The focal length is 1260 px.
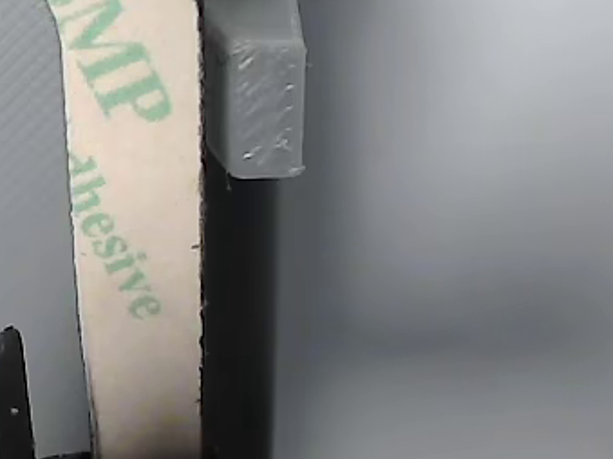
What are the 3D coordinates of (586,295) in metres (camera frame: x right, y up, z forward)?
(0.047, -0.011, 0.203)

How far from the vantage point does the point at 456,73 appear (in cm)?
18.1

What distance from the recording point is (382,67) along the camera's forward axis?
0.590ft

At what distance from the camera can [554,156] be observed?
18.9 cm

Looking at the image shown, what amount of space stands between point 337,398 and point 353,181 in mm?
42

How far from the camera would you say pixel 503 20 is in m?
0.177

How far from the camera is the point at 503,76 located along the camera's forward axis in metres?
0.182

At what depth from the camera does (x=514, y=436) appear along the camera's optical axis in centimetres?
21.9

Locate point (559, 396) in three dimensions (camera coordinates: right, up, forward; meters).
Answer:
(0.045, -0.029, 0.215)

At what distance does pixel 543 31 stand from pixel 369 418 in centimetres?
7.5

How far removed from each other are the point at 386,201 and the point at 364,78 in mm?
21

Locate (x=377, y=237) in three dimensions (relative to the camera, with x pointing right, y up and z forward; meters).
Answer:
(0.011, -0.001, 0.195)

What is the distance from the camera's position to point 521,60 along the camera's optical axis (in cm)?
18.0

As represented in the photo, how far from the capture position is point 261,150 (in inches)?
4.08

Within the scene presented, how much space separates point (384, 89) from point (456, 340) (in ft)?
0.158

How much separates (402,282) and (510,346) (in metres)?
0.024

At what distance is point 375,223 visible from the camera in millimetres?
193
